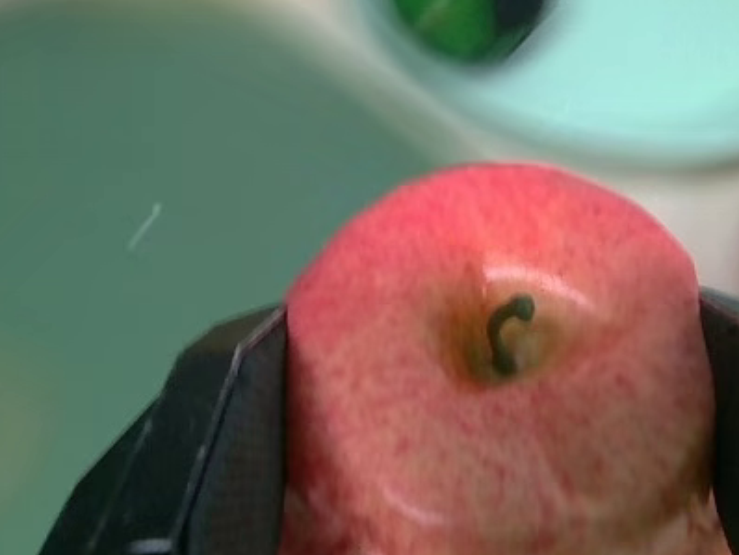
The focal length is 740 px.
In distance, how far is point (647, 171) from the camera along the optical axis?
8.80 inches

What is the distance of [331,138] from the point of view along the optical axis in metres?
0.228

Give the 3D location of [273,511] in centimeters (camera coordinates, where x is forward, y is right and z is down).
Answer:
(8.2, -1.0, 2.6)

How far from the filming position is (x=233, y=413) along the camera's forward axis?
2.81 inches

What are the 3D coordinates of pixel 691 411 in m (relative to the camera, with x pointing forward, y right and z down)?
(0.083, 0.037, 0.015)

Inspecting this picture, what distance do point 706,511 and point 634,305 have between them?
0.026m

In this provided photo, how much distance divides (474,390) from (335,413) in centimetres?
1.6

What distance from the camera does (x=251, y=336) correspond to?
0.271 feet

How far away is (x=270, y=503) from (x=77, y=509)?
0.87 inches

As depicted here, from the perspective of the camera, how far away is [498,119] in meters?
0.237

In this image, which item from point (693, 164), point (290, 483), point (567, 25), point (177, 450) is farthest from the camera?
point (567, 25)

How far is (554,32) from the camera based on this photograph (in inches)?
10.43

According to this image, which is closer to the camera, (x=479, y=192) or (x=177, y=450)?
(x=177, y=450)

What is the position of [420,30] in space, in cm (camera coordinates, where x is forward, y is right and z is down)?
(25.3, 1.8, -8.5)

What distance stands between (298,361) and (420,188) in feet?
0.107

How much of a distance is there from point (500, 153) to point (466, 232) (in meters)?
0.133

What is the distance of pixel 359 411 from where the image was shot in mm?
85

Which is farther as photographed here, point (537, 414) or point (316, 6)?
point (316, 6)

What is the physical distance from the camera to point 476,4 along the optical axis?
0.784 feet

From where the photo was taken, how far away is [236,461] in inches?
2.81

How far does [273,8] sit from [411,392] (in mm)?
222

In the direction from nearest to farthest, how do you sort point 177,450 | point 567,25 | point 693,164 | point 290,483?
point 177,450 < point 290,483 < point 693,164 < point 567,25

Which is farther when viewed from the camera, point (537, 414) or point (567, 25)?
point (567, 25)
